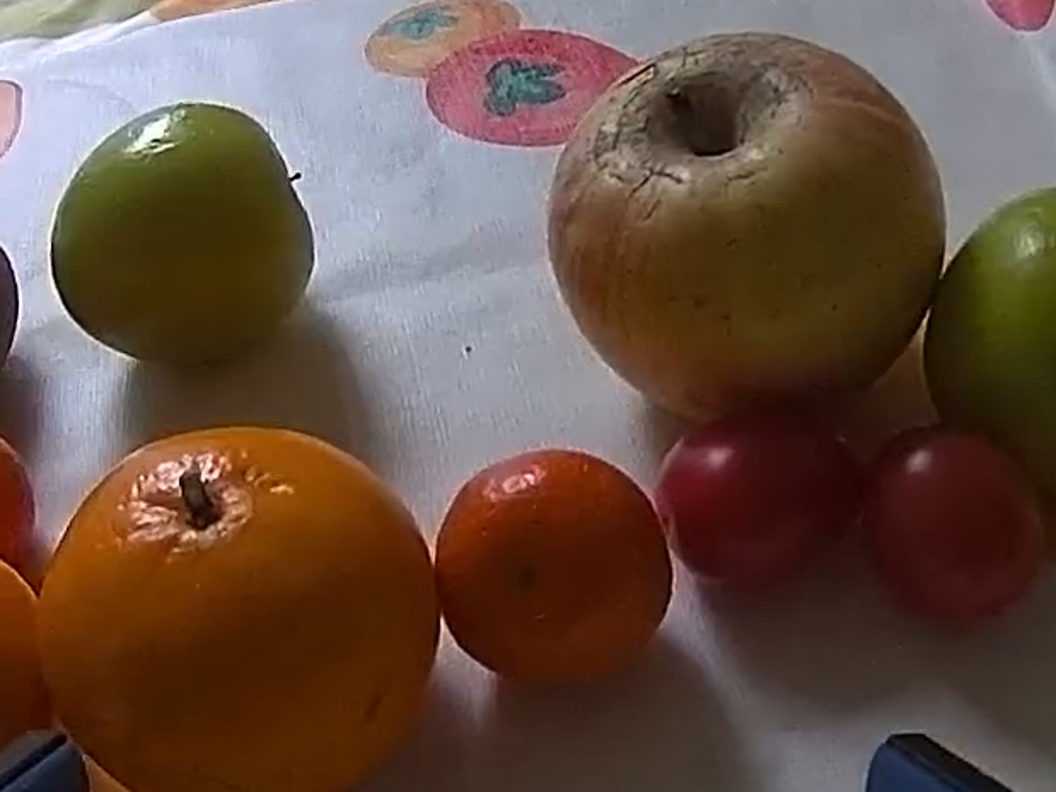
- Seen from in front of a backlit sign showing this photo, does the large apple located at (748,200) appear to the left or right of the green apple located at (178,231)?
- Right
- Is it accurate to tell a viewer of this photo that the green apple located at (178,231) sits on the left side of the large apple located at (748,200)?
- Yes
